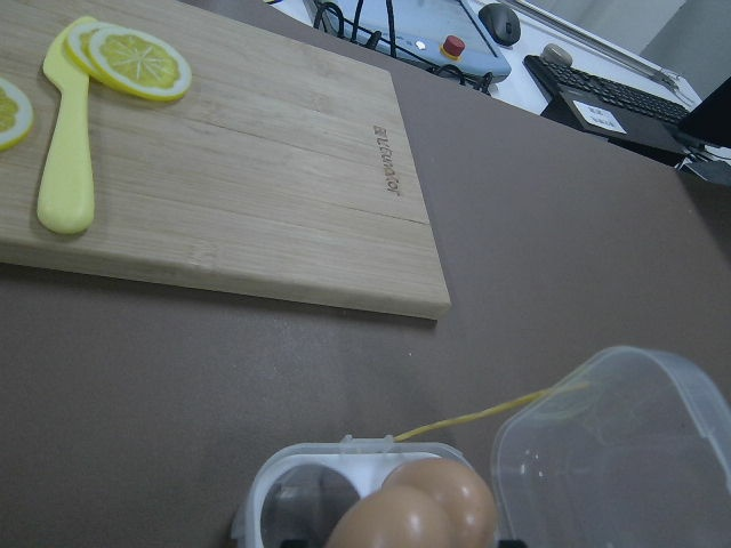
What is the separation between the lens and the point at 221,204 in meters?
0.283

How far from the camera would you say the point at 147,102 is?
0.304 meters

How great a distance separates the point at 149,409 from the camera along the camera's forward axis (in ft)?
0.726

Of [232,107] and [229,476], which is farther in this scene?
[232,107]

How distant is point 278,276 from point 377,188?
0.357ft

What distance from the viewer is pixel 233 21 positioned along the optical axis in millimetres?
396

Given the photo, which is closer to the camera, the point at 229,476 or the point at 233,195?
the point at 229,476

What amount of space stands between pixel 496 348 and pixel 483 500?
145 mm

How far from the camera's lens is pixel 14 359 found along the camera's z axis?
0.211 m

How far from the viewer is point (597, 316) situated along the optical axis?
395 millimetres

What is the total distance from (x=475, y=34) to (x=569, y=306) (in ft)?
1.994

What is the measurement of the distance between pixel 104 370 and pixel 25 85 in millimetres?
162

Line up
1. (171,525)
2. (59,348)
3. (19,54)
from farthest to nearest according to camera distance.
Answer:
1. (19,54)
2. (59,348)
3. (171,525)

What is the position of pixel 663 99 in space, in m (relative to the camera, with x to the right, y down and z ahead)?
(0.605, -0.362, 1.080)

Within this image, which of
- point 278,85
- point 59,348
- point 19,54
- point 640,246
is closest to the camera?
point 59,348

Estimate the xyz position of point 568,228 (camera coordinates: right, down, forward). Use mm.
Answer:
(172, -41, 453)

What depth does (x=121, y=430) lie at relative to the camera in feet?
0.695

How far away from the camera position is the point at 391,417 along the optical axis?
0.269m

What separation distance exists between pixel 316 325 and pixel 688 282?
0.383 meters

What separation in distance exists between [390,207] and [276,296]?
0.343ft

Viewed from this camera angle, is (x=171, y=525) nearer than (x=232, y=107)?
Yes

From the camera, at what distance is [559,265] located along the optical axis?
0.414 meters

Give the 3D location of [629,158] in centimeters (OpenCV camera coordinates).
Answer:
(30.3, -13.7, 60.9)
